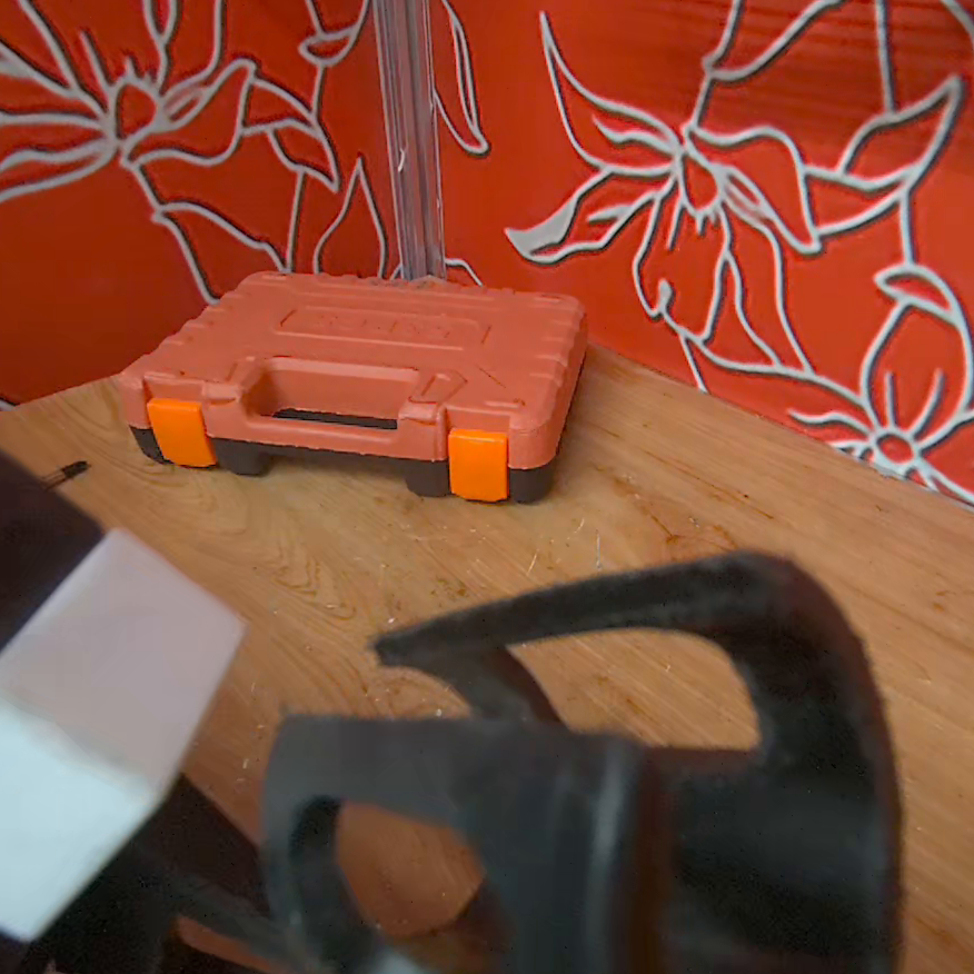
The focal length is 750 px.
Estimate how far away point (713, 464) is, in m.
0.502
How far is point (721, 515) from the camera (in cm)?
45.8
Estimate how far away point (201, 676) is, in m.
0.091
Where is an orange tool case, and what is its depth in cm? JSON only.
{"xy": [429, 374], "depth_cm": 46.3}
